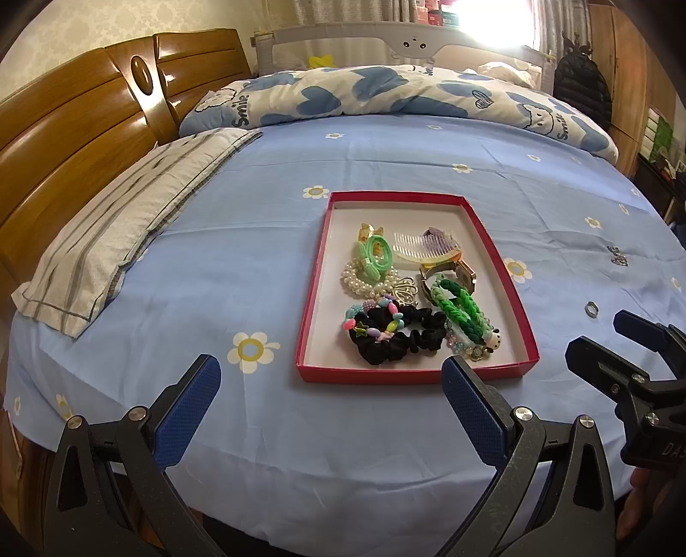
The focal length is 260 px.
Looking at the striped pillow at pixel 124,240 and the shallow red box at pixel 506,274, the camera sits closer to the shallow red box.
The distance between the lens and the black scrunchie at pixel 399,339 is 21.7 cm.
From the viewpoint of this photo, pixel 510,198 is 39.8 cm away.
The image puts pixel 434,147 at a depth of 56.3 cm.
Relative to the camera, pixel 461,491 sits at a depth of 13.0 cm.
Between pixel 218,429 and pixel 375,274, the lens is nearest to pixel 218,429.
